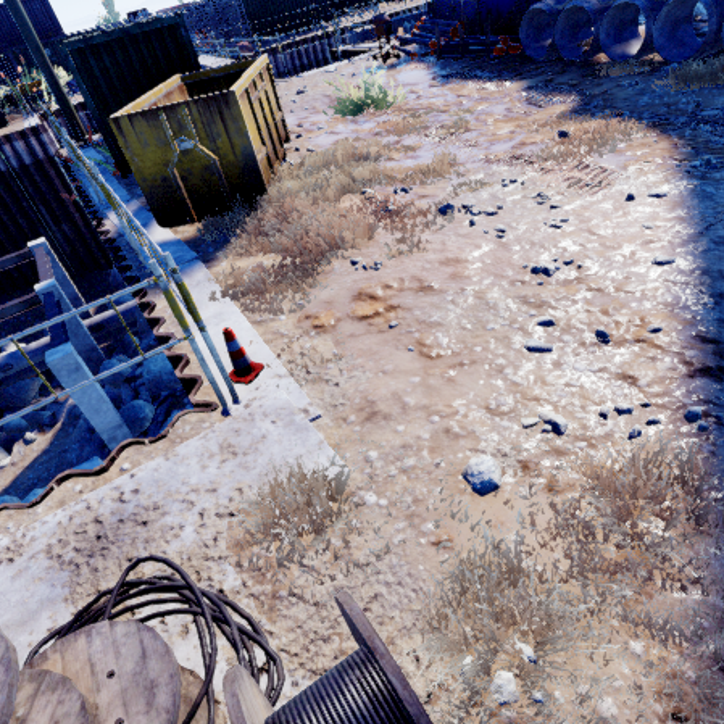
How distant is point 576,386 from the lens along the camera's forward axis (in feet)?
12.3

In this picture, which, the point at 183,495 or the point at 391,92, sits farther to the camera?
the point at 391,92

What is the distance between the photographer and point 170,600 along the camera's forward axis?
2.94 meters

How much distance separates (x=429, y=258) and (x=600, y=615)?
4075 mm

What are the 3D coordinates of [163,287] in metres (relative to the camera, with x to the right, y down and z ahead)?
(-1.38, -0.52, 3.65)

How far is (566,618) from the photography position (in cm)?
234

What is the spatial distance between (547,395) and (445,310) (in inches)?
58.3

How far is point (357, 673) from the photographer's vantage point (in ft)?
6.36

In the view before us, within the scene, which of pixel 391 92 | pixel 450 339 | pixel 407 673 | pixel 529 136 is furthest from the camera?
pixel 391 92

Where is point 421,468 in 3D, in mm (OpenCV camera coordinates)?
(399, 702, 3380)

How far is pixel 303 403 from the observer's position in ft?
13.9

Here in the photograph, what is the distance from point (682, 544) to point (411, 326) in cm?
281

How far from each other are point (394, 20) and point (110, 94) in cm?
1648

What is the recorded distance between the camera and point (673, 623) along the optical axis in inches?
92.0

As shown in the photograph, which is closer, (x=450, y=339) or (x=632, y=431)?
(x=632, y=431)

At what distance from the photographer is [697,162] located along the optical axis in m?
6.28

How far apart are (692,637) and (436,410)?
2001 mm

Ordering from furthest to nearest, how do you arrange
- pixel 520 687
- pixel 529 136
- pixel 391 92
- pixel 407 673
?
1. pixel 391 92
2. pixel 529 136
3. pixel 407 673
4. pixel 520 687

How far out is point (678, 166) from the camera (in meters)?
6.39

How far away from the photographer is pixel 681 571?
7.97 feet

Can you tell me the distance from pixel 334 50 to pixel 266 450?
23.6 meters

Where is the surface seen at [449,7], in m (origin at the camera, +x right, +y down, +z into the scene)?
(2.98, -11.99, 17.47)

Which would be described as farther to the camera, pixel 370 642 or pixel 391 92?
pixel 391 92
